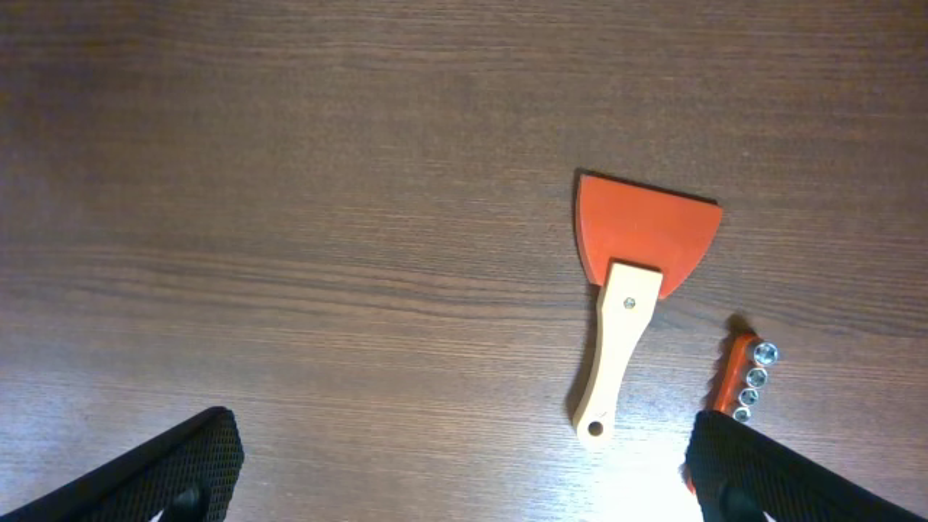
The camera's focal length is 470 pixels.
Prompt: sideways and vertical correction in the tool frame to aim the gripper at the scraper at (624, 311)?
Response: Right by 10.8 centimetres and down by 9.0 centimetres

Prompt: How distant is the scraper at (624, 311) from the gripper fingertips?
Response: 24.4 centimetres

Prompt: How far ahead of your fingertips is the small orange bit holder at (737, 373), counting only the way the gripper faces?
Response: 18.6 centimetres

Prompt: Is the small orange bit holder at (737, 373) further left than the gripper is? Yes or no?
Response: No

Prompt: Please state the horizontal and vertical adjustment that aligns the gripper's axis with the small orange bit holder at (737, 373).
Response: Right by 18.7 centimetres and down by 13.1 centimetres

